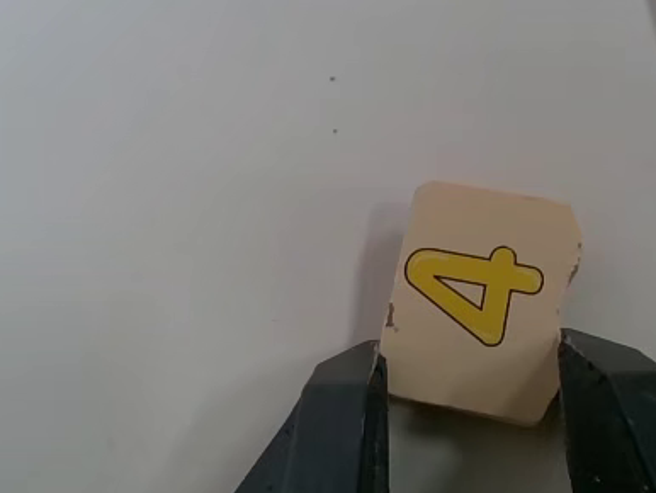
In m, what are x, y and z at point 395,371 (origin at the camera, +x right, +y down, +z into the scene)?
(0.010, 0.018, 0.095)

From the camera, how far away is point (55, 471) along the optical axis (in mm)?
101

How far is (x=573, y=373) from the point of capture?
0.09 metres

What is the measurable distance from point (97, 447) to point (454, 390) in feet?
0.17

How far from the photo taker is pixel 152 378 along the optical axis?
0.11m

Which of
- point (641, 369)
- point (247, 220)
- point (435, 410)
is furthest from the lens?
point (247, 220)

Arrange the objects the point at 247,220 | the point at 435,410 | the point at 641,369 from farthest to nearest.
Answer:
the point at 247,220
the point at 435,410
the point at 641,369

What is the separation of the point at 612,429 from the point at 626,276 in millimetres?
41

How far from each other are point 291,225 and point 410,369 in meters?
0.04

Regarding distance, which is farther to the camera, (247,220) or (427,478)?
(247,220)

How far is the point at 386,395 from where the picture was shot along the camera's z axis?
0.09 m

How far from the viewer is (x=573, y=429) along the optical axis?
0.273 ft

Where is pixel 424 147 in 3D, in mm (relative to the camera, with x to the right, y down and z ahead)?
(18, -18, 122)

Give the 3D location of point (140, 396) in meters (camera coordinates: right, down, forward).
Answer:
(-0.028, 0.023, 0.105)

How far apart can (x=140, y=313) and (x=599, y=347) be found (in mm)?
72

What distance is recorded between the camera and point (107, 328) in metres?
0.11

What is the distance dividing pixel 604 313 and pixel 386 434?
4.0 centimetres

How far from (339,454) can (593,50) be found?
3.92 inches

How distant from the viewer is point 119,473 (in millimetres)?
99

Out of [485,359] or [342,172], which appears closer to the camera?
[485,359]

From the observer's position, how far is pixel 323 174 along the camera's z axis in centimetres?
12.2

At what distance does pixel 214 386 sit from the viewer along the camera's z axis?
0.341ft
